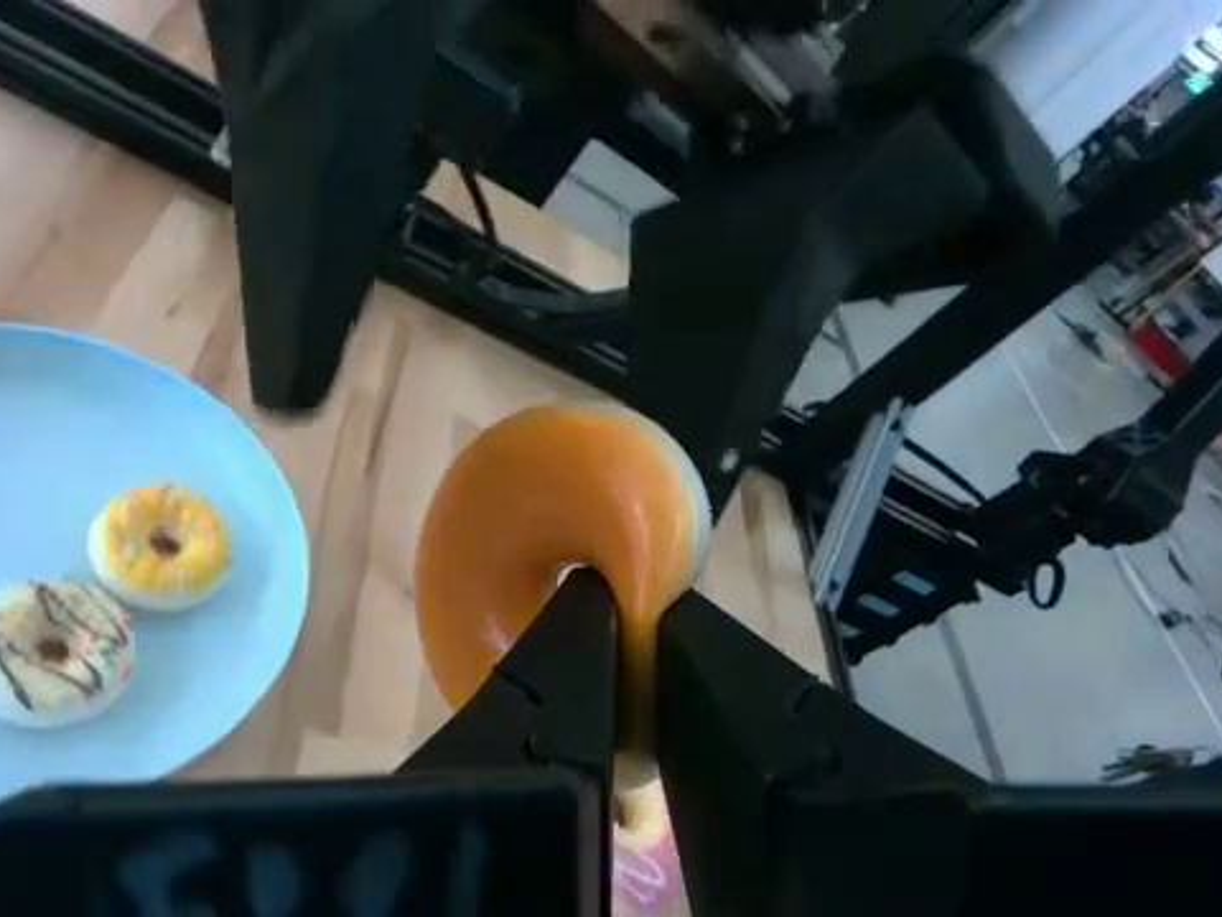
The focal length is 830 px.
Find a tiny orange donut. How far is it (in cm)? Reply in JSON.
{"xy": [571, 492], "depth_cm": 10.7}
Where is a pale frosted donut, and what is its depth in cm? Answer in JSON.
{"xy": [44, 638], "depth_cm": 25.7}
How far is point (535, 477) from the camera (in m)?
0.111
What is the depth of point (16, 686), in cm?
24.6
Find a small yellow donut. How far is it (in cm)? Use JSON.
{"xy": [159, 533], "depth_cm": 30.3}
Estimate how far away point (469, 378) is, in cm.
48.6
